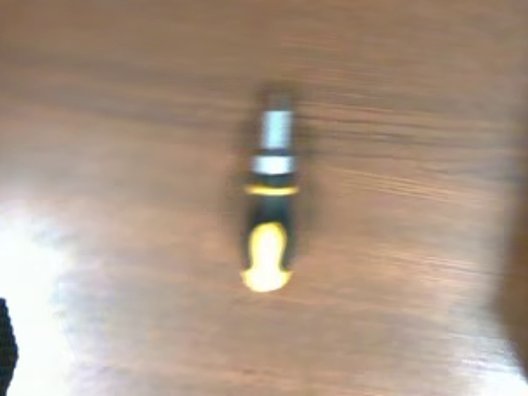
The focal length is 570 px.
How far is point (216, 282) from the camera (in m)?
0.373
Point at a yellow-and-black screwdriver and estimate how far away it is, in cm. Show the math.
Position in the image: (271, 190)
Endpoints: (265, 291), (277, 93)
Size in the image = sqrt((277 - 265)**2 + (291 - 93)**2) = 198 px
Real size ~ 12.0 cm
Depth = focal length * real size / size in the image = 570 * 12.0 / 198 = 34.5 cm
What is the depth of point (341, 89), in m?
0.334
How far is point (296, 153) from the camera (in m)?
0.346
